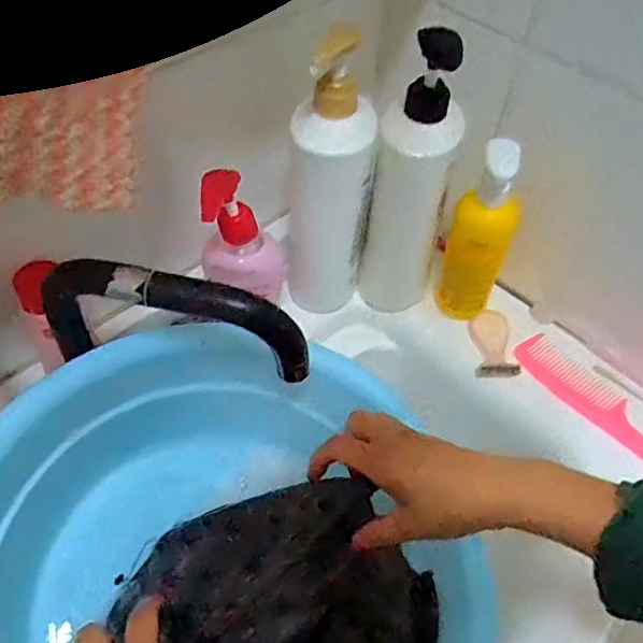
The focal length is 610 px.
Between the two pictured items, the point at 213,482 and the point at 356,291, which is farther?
the point at 356,291

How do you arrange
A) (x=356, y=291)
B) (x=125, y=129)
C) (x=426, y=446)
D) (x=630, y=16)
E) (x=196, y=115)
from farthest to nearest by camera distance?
(x=356, y=291), (x=196, y=115), (x=630, y=16), (x=426, y=446), (x=125, y=129)

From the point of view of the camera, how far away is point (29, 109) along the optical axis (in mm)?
302

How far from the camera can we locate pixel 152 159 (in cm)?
58.5

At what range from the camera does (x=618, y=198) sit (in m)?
0.589

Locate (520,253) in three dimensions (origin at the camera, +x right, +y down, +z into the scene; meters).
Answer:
(0.218, -0.075, 0.663)

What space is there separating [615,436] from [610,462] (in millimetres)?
25

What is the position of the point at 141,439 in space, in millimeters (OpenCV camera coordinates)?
(-162, 106, 546)

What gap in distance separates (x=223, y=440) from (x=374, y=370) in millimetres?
186

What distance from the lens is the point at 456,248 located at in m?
0.562

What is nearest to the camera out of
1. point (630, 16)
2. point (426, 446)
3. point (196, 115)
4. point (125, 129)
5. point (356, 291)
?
point (125, 129)

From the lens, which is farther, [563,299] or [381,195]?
[563,299]

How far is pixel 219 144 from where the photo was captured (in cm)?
60.6

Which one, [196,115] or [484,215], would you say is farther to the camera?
[196,115]

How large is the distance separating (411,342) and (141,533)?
1.055 ft

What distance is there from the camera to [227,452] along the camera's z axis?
1.864ft

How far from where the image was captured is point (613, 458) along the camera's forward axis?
1.820 feet

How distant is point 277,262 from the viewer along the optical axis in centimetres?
54.0

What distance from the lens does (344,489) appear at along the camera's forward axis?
17.65 inches

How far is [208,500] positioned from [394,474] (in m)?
0.226

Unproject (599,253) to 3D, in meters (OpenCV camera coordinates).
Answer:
(0.286, -0.070, 0.625)

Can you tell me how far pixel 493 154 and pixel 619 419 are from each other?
10.75 inches

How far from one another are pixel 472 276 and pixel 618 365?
175 millimetres
